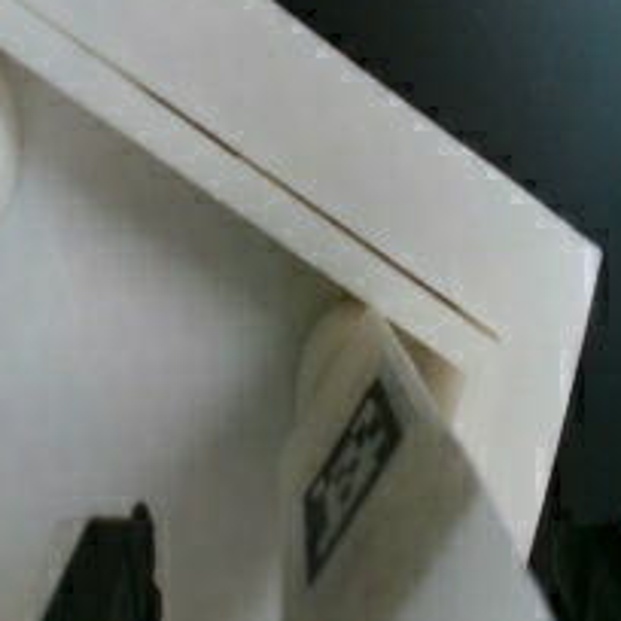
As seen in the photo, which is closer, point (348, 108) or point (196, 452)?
point (348, 108)

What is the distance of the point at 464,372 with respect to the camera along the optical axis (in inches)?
4.59

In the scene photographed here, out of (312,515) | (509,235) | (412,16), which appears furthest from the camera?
(412,16)

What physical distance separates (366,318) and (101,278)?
73 mm

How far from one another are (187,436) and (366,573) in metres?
0.09

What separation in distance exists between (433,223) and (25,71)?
107mm

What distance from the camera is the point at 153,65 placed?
0.10 metres

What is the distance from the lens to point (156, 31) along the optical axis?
0.338 feet

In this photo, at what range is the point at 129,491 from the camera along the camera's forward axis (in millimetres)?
142

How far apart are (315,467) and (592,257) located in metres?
0.07

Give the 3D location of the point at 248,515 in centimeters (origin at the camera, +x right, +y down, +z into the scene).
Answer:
(-1.9, 3.5, 14.6)

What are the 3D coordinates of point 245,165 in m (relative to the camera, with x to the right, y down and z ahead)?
(-0.015, -0.018, 0.108)

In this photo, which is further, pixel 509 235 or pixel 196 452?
pixel 196 452

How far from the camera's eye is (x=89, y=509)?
14.2 cm

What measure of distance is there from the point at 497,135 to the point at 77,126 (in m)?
0.12

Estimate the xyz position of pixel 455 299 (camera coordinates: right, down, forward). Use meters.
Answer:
(0.035, -0.001, 0.115)

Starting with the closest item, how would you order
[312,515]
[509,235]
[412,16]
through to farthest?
[312,515] < [509,235] < [412,16]

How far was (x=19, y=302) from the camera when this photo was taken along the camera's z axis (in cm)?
13.4

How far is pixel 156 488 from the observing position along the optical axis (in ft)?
0.47

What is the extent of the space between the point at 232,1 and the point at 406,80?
5.5 cm

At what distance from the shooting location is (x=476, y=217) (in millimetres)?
113

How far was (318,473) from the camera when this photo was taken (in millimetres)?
95

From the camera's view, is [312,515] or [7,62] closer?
[312,515]
